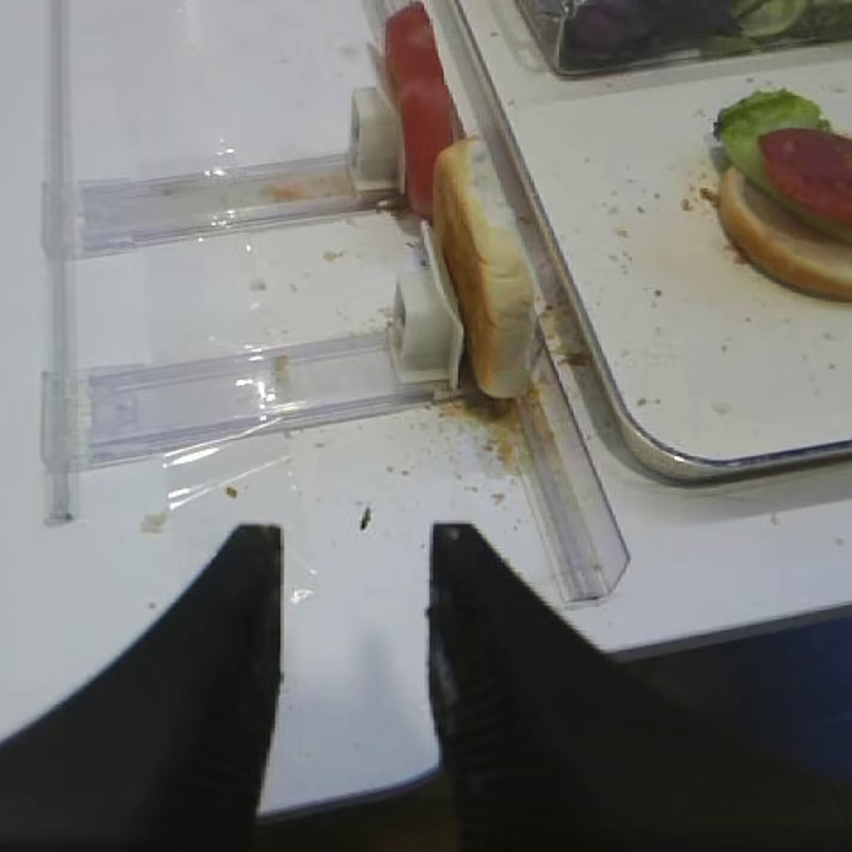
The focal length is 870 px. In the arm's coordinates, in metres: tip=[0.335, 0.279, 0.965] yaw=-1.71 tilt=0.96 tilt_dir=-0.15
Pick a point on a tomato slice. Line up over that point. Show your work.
Tomato slice: pixel (851, 181)
Spot straight below the gripper: (343, 784)
Offset right in the image ≈ 0.198 m
Offset up in the image ≈ 0.207 m
Image right, in the arm's axes = (cos(yaw), sin(yaw)) = (cos(-1.71), sin(-1.71)) = (-0.139, -0.990)
Image up, in the arm's axes = (-sin(yaw), cos(yaw)) = (0.990, -0.139)
Move = offset right × image right + offset up × image up = 0.198 × (-0.139, -0.990) + 0.207 × (0.990, -0.139) = (0.177, -0.225) m
Target = tip + move = (0.335, 0.279) + (0.177, -0.225) = (0.512, 0.054) m
Distance to move = √(0.177² + (-0.225)²) = 0.286 m
Lined up before moving (within 0.02 m)? 0.286 ≥ 0.02, so no
